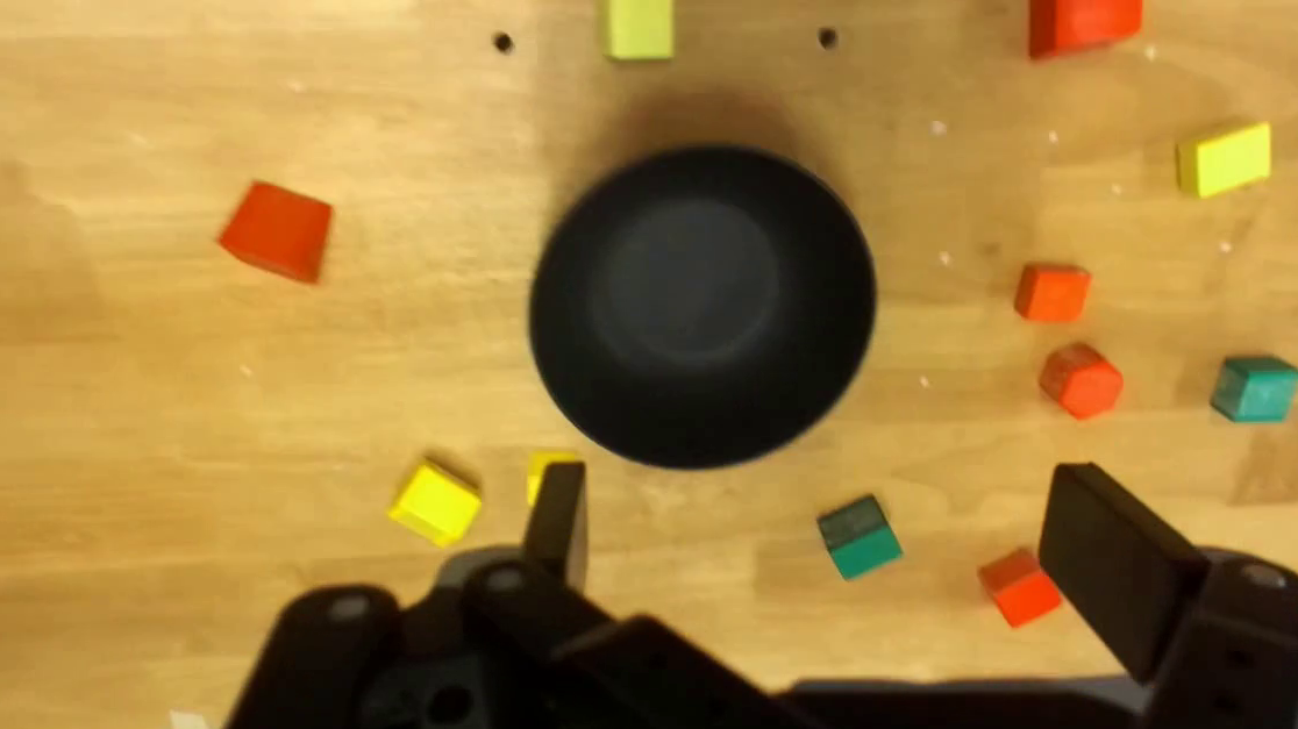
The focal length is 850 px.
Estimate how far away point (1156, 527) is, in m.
0.132
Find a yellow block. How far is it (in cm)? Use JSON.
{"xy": [1228, 158], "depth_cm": 43.9}
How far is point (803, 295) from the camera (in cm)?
46.4
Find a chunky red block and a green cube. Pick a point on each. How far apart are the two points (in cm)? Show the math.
Chunky red block: at (1078, 379), depth ≈ 48.2 cm
Green cube: at (1254, 385), depth ≈ 49.6 cm
Gap in the image plane ≈ 10.9 cm
Depth gap = 49.6 - 48.2 = 1.4 cm
Straight-line distance = √(gap in the image plane² + depth gap²) = √(10.9² + 1.4²) = 11.0 cm
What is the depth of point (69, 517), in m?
0.519
